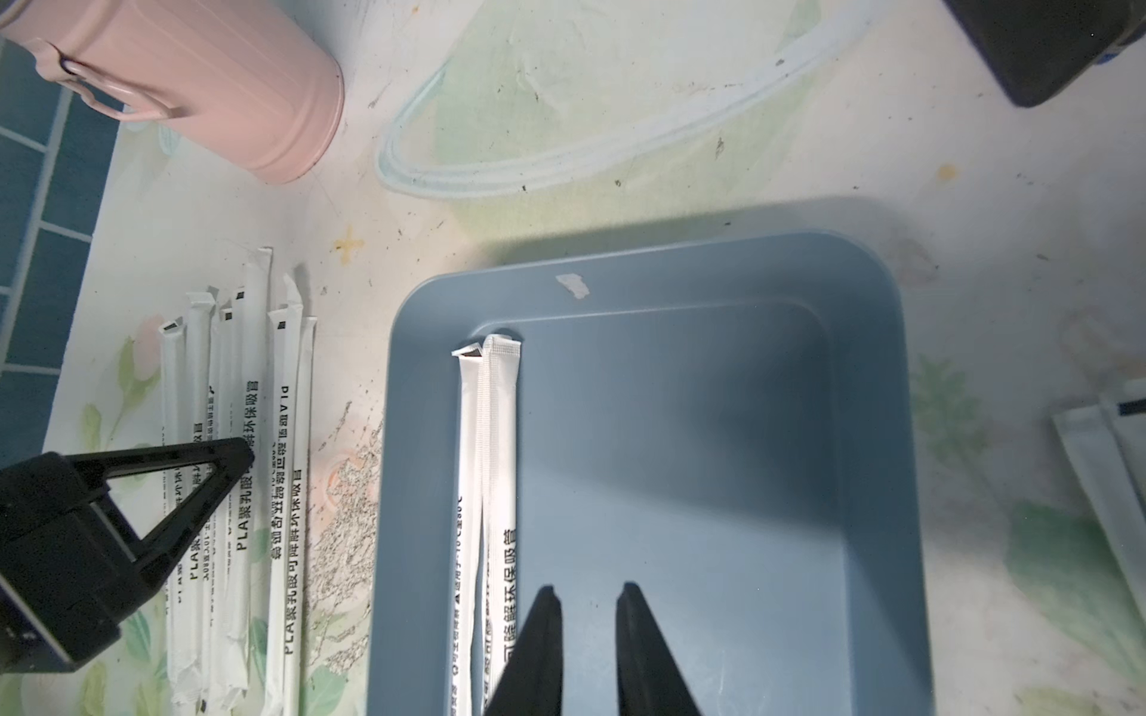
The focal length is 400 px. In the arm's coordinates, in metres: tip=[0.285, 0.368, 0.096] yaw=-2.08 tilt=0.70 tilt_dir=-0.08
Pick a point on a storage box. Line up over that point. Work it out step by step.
Storage box: at (714, 433)
Spot straight below the gripper: (642, 530)
Gap right in the image: about 0.031 m
Gap up in the image: about 0.038 m
Image right, in the arm's axes = (cos(yaw), sin(yaw)) = (cos(-2.08), sin(-2.08)) = (-0.487, -0.873)
Image up, in the arm's axes = (-sin(yaw), cos(yaw)) = (0.873, -0.487)
Move = gap right * image right + gap up * image up = 0.031 * (-0.487, -0.873) + 0.038 * (0.873, -0.487) = (0.018, -0.046) m
Target = tip + move = (0.285, 0.368) + (0.018, -0.046) = (0.303, 0.322) m
Length of the move = sqrt(0.018^2 + (-0.046)^2) = 0.049 m
Lined up before the move (within 0.02 m)? 0.049 >= 0.02, so no
